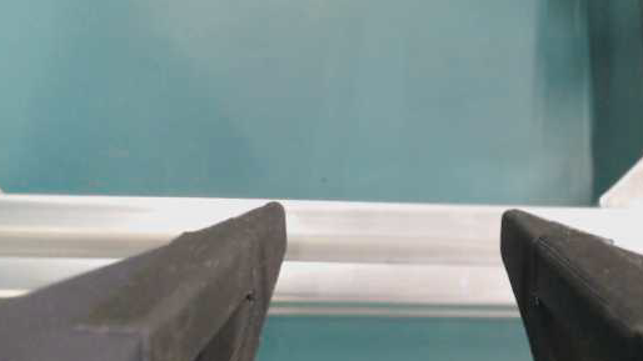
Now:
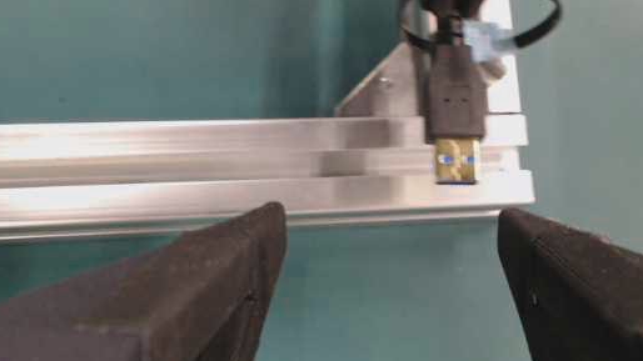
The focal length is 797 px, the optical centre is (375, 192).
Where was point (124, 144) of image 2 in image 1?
[394, 226]
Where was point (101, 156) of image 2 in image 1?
[373, 238]
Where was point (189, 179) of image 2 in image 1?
[454, 264]
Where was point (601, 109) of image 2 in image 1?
out of view
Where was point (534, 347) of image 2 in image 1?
on the gripper
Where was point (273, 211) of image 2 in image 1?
on the gripper
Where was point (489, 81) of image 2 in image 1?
out of view
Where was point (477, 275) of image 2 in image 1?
out of view
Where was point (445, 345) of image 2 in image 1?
out of view
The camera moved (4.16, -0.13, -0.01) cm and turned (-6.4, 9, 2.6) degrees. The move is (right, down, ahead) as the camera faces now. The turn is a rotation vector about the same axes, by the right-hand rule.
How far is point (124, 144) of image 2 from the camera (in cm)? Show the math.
In image 1: (394, 226)
Lens distortion: small
Corrected for the turn = (394, 226) rotated by (6.4, -9, -2.6) degrees = (268, 139)
Disparity in x = 268 - 124 = 144 px
Pixels from centre = 268 - 375 = -107 px
Depth = (focal length * move right - pixels from centre * move ahead) / disparity = (797 * 4.16 - (-107) * (-0.01)) / 144 = (3315.52 - 1.07) / 144 = 3314.45 / 144 = 23.0 cm
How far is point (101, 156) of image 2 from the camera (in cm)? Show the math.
In image 1: (373, 238)
Lens distortion: small
Corrected for the turn = (373, 238) rotated by (6.4, -9, -2.6) degrees = (247, 152)
Disparity in x = 247 - 101 = 146 px
Pixels from centre = 247 - 375 = -128 px
Depth = (focal length * move right - pixels from centre * move ahead) / disparity = (797 * 4.16 - (-128) * (-0.01)) / 146 = (3315.52 - 1.28) / 146 = 3314.24 / 146 = 22.7 cm
